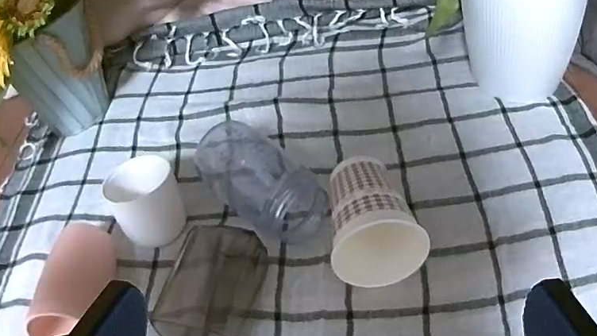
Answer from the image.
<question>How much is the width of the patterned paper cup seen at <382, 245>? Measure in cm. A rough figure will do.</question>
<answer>6 centimeters</answer>
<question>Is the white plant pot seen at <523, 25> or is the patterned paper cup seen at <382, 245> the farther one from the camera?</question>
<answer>the white plant pot</answer>
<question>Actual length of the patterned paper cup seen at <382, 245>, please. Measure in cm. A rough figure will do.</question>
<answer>10 centimeters</answer>
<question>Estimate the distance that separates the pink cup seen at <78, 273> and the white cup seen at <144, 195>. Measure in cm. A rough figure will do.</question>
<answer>9 centimeters</answer>
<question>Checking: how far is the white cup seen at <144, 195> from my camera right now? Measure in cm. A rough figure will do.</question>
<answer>39 centimeters</answer>
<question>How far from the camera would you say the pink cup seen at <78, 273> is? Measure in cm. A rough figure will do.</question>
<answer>35 centimeters</answer>
